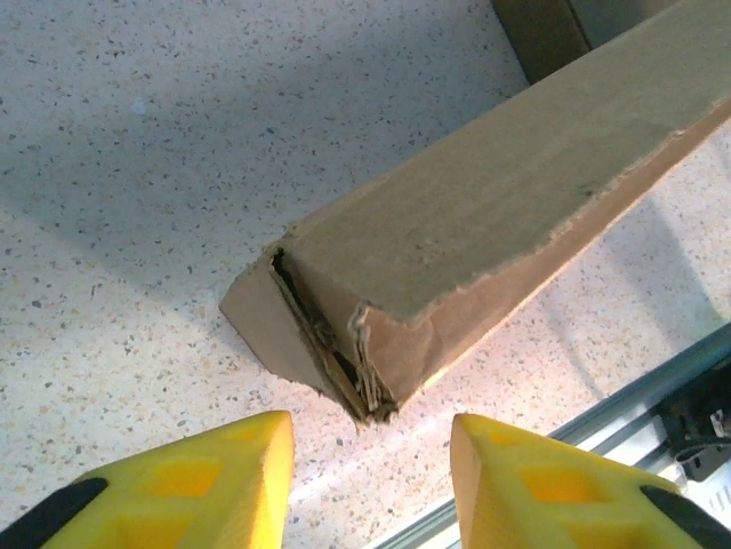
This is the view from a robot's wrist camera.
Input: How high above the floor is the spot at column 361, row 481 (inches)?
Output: It's 0.0in up.
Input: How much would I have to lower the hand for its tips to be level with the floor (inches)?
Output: I'd estimate 6.7in.
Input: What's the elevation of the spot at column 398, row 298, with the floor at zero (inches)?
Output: Its height is 7.5in.
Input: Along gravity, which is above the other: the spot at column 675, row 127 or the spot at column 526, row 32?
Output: The spot at column 675, row 127 is higher.
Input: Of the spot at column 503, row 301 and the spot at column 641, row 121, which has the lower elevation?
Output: The spot at column 503, row 301 is lower.
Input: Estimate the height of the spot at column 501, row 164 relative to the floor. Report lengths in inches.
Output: It's 7.0in up.
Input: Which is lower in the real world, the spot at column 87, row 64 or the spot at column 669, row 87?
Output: The spot at column 87, row 64 is lower.
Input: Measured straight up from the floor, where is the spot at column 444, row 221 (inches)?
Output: It's 7.2in up.
